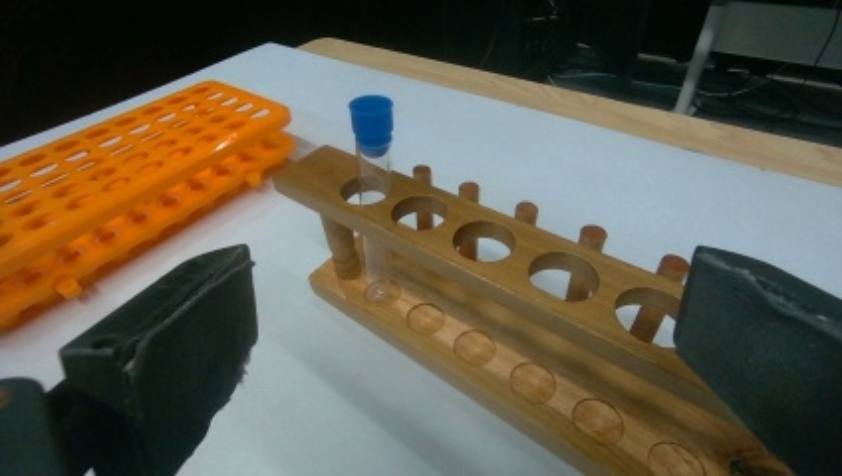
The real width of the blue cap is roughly 1.5 centimetres.
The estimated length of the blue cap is 2.2 centimetres.
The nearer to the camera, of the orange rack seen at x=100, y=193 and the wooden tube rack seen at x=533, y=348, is the wooden tube rack.
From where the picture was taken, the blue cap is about 15.9 centimetres away.
